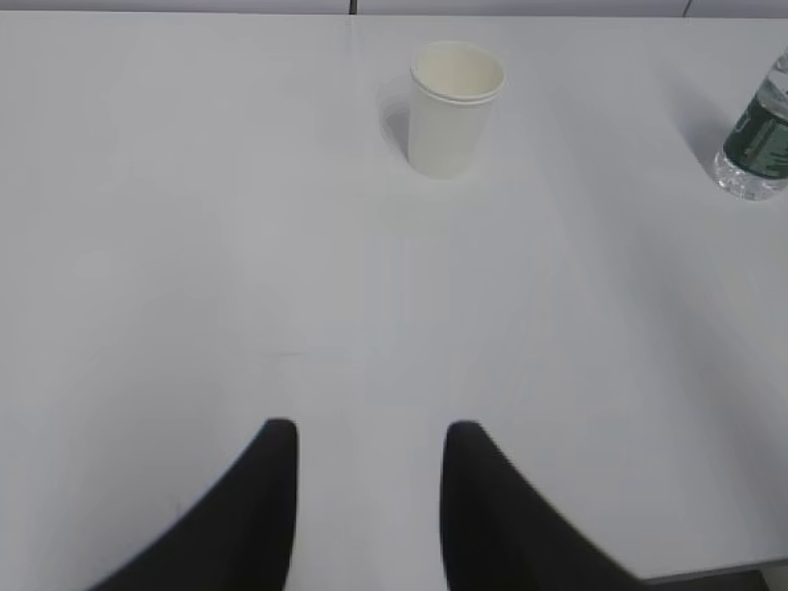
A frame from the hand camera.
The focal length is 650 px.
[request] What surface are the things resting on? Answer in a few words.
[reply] A plain white tabletop
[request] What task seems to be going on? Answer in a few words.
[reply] Reaching to pick up a cup
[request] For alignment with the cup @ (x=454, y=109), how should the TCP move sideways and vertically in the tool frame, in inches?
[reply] 2.3 in to the right and 0.8 in up
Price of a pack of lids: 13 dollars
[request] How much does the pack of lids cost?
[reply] The pack of lids costs 13 dollars.
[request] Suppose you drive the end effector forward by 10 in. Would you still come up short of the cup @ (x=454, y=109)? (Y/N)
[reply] Y
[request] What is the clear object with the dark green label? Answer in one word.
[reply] Bottle
